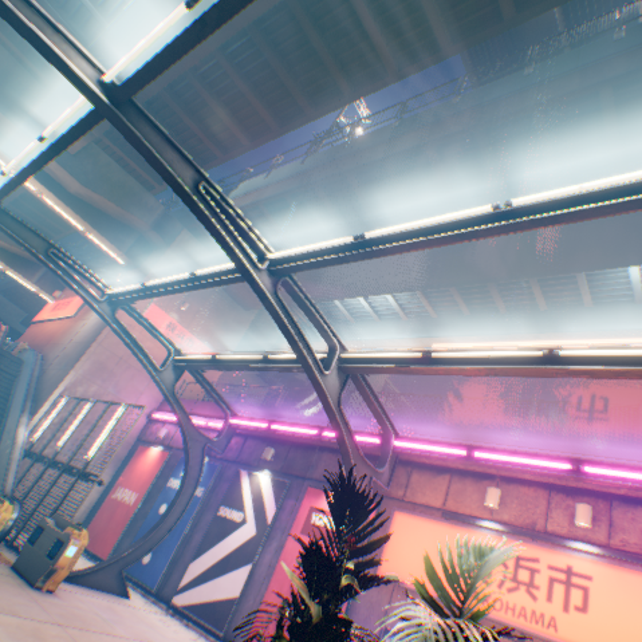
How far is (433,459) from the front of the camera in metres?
11.3

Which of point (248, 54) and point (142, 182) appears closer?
point (248, 54)

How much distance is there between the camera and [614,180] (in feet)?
14.8

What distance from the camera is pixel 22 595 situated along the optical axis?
30.2ft

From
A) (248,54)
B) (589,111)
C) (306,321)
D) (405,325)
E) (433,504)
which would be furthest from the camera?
(306,321)

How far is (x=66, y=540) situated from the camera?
10.6 m

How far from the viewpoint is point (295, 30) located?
13475 millimetres

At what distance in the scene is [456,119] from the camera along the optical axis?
1421 centimetres

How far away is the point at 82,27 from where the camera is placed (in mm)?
16509

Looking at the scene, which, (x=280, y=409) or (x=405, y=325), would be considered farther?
(x=405, y=325)

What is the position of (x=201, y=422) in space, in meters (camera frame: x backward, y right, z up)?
(-18.53, -4.94, -4.32)

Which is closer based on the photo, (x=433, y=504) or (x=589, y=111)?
(x=433, y=504)

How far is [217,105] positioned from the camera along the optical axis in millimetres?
16655

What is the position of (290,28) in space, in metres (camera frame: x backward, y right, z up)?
(-13.51, -0.89, 9.01)

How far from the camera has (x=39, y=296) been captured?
44.9 metres

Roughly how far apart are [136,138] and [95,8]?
1269cm

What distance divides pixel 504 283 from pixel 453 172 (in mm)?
5816

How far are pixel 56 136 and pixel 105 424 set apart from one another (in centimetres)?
1287

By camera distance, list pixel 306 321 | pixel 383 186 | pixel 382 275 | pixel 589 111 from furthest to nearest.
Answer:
1. pixel 306 321
2. pixel 382 275
3. pixel 383 186
4. pixel 589 111

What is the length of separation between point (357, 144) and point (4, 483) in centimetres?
1744

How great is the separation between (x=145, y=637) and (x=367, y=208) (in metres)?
15.2

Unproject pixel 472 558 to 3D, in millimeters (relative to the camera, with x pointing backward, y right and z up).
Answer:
(-4624, 1704, -2654)

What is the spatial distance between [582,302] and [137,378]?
66.9ft
